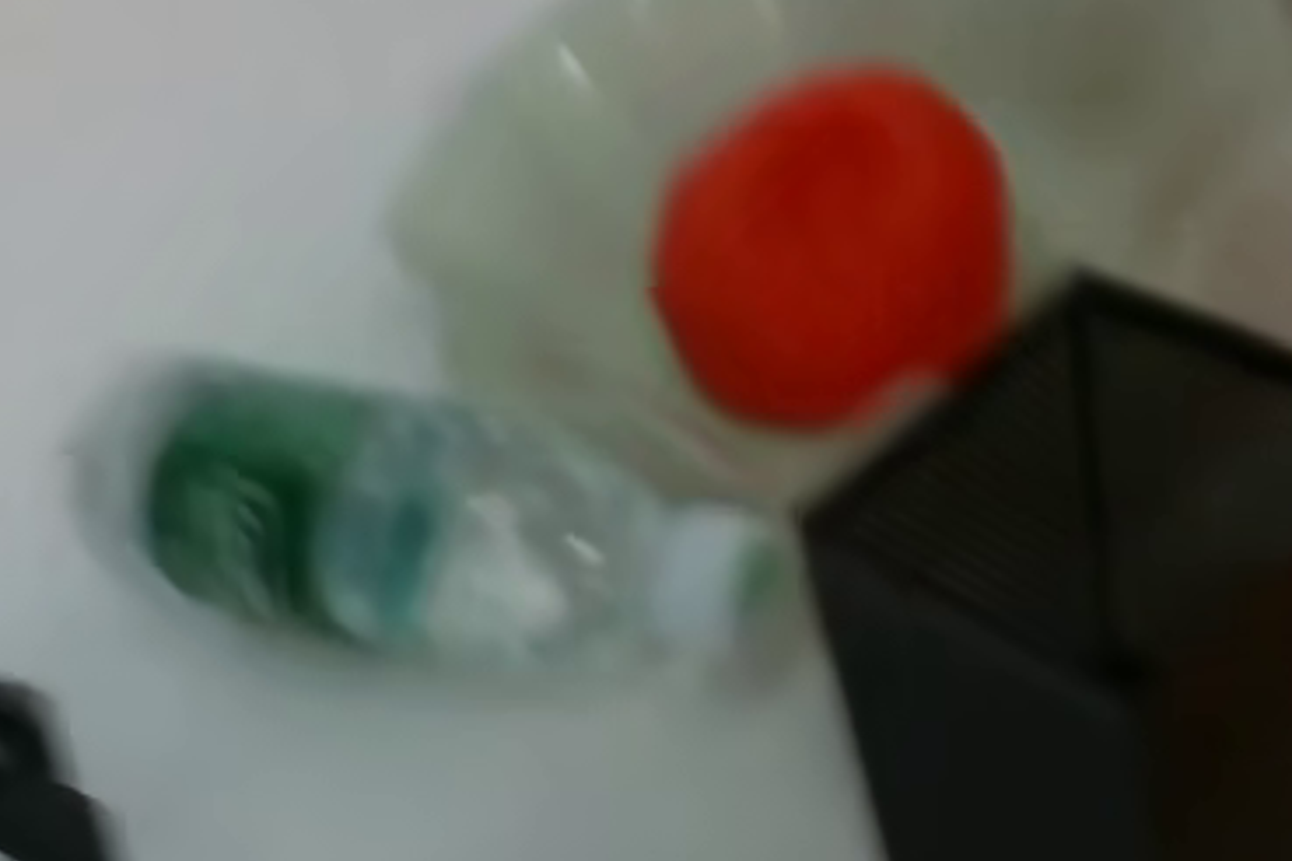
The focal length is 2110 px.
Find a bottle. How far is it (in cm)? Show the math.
Pixel: (404, 526)
Opposite edges: (411, 659), (454, 404)
Span in pixels = √((454 - 411)² + (659 - 404)²) = 259 px
Physical span ≈ 6.0 cm
Depth = focal length · physical span / span in pixels = 2110 · 6.0 / 259 = 48.9 cm
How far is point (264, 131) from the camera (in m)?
0.704
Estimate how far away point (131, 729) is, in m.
0.536
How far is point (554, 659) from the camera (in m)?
0.487
